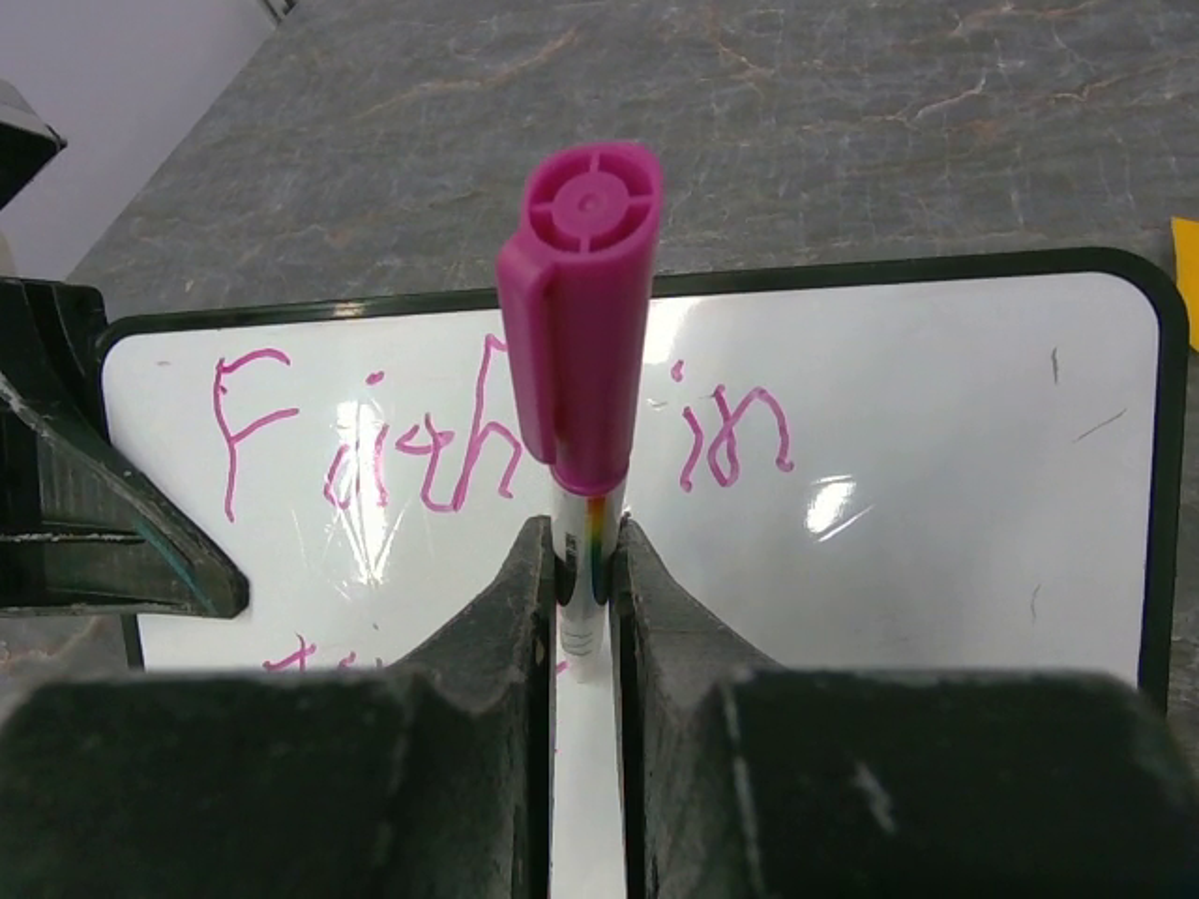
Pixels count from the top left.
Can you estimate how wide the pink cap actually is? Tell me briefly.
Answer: 14 millimeters, roughly.
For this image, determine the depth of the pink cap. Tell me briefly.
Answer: 60 millimeters or so.
